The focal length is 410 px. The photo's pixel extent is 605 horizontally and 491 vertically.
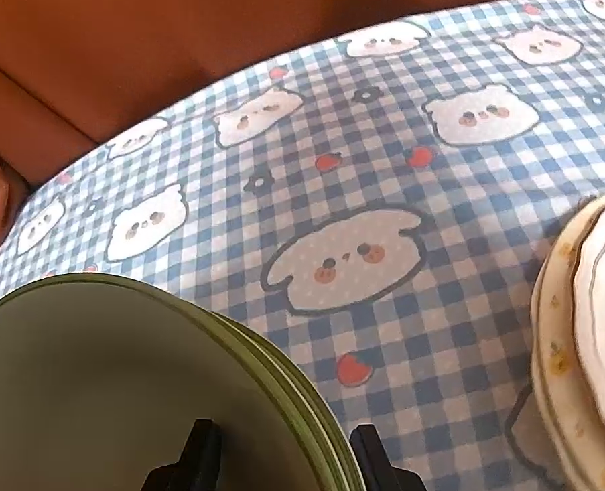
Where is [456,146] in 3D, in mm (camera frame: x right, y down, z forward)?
(128, -88, 325)

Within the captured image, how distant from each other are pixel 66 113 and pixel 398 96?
1.421 feet

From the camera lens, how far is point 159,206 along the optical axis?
0.409 m

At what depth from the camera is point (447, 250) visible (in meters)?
0.273

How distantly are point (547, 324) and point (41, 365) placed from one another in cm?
21.8

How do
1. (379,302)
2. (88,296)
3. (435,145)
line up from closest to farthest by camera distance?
(88,296), (379,302), (435,145)

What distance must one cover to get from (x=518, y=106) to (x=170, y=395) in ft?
1.222

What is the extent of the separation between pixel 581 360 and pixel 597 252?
2.54 inches

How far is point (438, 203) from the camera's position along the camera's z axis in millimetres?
297

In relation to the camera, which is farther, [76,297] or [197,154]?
[197,154]

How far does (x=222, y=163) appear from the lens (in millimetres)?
413

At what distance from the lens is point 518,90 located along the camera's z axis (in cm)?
34.5

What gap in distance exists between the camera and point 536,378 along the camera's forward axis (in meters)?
0.173

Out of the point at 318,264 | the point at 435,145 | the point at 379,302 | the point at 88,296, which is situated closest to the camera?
the point at 88,296

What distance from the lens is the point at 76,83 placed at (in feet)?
1.514

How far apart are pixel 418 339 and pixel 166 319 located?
0.189 meters

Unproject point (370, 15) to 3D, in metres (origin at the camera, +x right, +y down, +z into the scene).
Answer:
(0.088, -0.300, 0.466)

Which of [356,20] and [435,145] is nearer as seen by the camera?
[435,145]

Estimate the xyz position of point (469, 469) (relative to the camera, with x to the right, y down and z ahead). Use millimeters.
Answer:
(95, 118, 190)

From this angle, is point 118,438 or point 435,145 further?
point 435,145

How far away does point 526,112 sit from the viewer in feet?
1.067

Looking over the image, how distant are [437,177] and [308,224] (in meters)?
0.109

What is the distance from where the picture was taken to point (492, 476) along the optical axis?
18.3 centimetres
